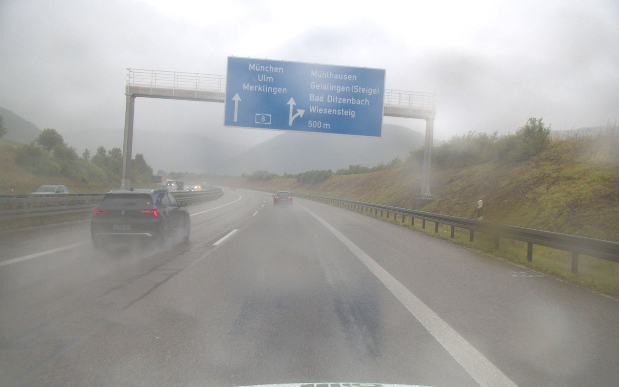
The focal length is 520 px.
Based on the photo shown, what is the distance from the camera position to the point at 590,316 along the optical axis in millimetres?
6344

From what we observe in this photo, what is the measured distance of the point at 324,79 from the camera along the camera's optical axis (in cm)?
3605

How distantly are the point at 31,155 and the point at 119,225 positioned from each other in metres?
77.7

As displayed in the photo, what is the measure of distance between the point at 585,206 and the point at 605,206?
1.12m

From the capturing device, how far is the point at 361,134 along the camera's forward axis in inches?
1431

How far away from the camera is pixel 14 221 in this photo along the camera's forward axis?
20.0 metres

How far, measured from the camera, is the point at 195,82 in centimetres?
3504

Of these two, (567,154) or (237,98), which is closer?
(567,154)

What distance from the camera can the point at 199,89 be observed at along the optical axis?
116ft

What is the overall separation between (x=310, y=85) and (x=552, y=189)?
1816cm

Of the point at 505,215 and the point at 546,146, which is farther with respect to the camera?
the point at 546,146

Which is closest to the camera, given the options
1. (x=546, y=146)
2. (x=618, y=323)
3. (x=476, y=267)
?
(x=618, y=323)

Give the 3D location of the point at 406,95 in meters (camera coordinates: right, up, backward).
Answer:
(6.32, 6.23, -35.84)

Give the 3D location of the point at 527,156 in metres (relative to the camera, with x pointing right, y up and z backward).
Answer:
(13.23, 2.02, -32.30)

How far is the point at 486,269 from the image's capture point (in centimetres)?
1030

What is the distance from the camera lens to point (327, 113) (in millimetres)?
36161

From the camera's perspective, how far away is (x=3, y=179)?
64.2 metres

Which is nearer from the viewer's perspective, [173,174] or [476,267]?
[476,267]

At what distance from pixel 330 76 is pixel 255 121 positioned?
6007mm

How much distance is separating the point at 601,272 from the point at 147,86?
3140 cm

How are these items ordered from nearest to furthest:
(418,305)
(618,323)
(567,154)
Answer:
(618,323) < (418,305) < (567,154)

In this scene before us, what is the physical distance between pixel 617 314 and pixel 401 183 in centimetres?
3000

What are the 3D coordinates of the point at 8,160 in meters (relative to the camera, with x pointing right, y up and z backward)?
(-43.81, 4.11, -74.62)
